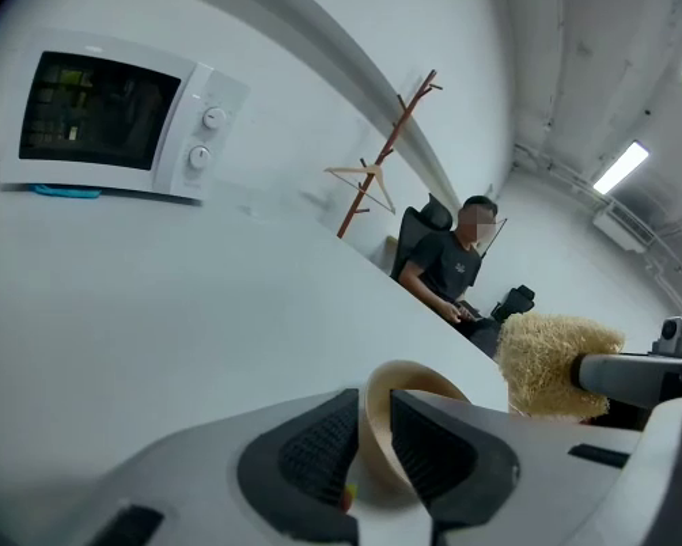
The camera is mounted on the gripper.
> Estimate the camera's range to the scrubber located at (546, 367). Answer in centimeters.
8.0 cm.
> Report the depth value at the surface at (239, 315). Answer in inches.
8.2 in.
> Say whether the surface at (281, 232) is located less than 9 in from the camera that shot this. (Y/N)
N.
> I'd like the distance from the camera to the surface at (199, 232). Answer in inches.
12.3 in.
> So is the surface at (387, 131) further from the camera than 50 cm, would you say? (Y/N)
Y.
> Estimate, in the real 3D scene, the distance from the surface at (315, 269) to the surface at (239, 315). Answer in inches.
7.8 in.
